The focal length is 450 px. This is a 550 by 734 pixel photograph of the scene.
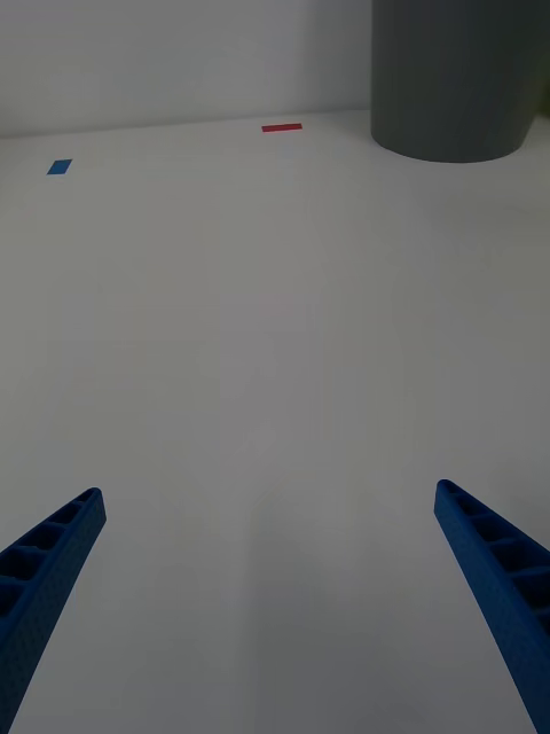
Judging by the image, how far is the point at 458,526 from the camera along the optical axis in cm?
11.4

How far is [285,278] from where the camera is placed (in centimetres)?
30.9

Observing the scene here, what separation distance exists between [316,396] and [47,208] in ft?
1.073

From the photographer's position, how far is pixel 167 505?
0.195m

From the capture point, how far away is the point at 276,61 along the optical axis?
500mm

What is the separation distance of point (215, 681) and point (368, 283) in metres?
0.236

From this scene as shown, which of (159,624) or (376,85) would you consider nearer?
(159,624)

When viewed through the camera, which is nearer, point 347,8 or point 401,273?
point 401,273

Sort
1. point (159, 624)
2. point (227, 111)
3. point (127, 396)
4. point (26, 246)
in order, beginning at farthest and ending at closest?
1. point (227, 111)
2. point (26, 246)
3. point (127, 396)
4. point (159, 624)

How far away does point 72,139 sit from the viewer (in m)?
0.525

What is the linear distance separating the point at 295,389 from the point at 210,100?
17.42 inches

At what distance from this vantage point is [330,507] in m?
0.191

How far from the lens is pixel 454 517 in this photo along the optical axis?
4.64 inches

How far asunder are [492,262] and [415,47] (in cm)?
21.1

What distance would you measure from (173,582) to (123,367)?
0.127 metres

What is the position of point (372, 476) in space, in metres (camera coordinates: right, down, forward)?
(0.044, 0.048, 0.200)

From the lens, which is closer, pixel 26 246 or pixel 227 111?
pixel 26 246

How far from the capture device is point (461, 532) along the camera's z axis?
11.3 cm

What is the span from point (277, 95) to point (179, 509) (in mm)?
508

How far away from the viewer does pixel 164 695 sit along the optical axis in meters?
0.147

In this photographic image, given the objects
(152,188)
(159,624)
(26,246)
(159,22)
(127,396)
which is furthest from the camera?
(159,22)

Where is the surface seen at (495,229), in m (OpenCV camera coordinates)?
(0.169, -0.106, 0.340)

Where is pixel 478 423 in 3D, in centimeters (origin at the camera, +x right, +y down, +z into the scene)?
(9.9, 2.6, 21.6)
